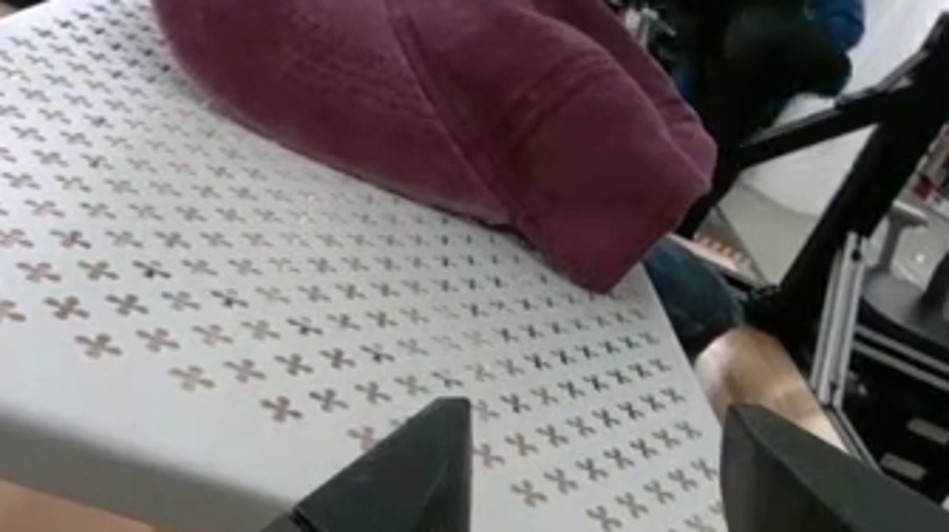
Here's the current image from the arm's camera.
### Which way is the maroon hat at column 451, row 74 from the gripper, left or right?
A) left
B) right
A) left

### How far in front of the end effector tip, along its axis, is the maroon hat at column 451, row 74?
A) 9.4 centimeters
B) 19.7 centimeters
B) 19.7 centimeters

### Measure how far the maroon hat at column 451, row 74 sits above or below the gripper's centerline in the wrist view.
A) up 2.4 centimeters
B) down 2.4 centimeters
A) up 2.4 centimeters

